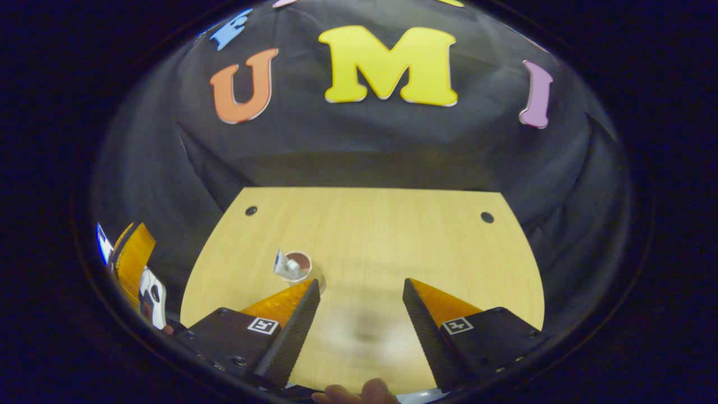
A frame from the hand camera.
- So how far away from us is the surface at [395, 224] in this picture? Roughly is fine.
- About 21 in.
- Estimate the real-world distance between the surface at [402, 134] and the surface at [395, 224]. Roughly is fine.
- About 11 in.
- Looking at this photo, what's the depth of the surface at [489, 106]? Roughly is fine.
- About 12 in.
- Which is the closer of the two, the surface at [268, 170] or the surface at [347, 120]?
- The surface at [347, 120].
- I want to know how far the surface at [251, 108] is from the camera. Roughly is fine.
- About 16 in.
- In this image, is the surface at [305, 76] over 9.9 in away from the camera?
- Yes.
